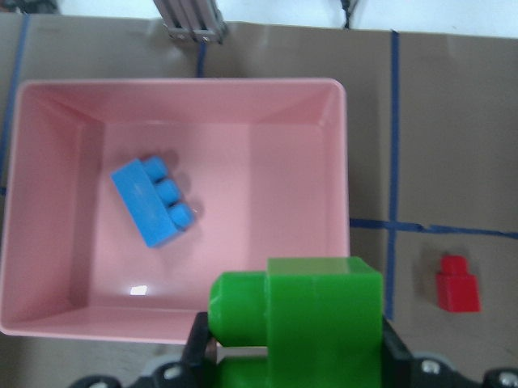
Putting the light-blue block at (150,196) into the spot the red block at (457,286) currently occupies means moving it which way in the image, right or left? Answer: right
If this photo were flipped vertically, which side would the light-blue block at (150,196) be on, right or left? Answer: left
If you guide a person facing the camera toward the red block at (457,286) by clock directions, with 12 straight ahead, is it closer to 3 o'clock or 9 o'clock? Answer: 9 o'clock
